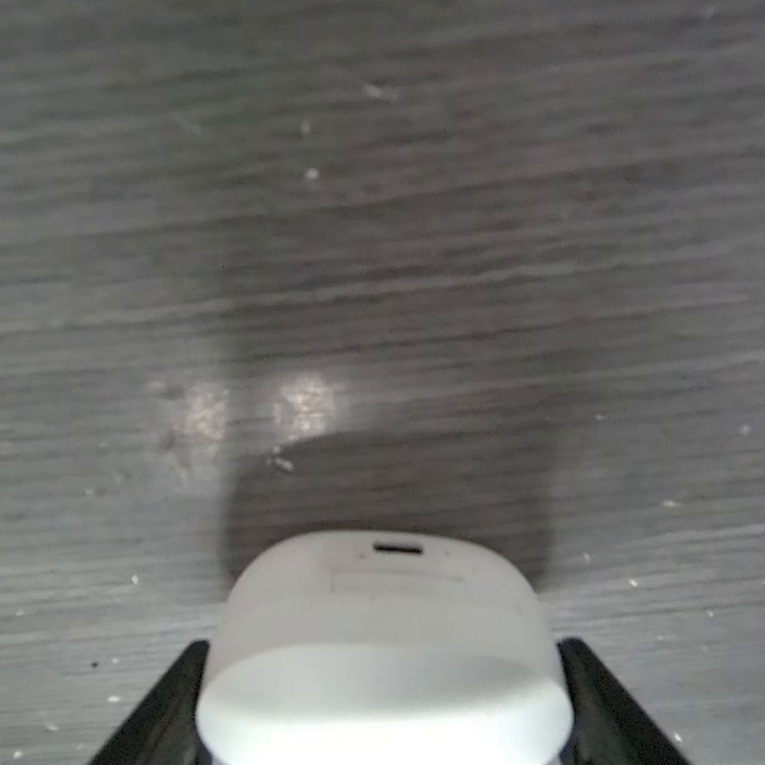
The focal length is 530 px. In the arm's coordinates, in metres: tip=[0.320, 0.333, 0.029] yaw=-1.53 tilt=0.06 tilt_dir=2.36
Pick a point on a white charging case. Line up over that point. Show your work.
White charging case: pixel (383, 679)
Spot straight below the gripper: (384, 665)
Error right in the image ~ 0.001 m
Error up in the image ~ 0.014 m (measured in the arm's xy plane; from this camera angle, the point appears below the landing spot)
Image right, in the arm's axes = (cos(yaw), sin(yaw)) = (cos(-1.53), sin(-1.53)) = (0.041, -0.999)
Image up, in the arm's axes = (-sin(yaw), cos(yaw)) = (0.999, 0.041)
Move = error right * image right + error up * image up = 0.001 * (0.041, -0.999) + 0.014 * (0.999, 0.041) = (0.014, 0.000) m
Goal = tip + move = (0.320, 0.333) + (0.014, 0.000) = (0.334, 0.333) m
Distance to move = sqrt(0.014**2 + 0.000**2) = 0.014 m
Lined up before moving (within 0.02 m)? 0.014 < 0.02, so yes
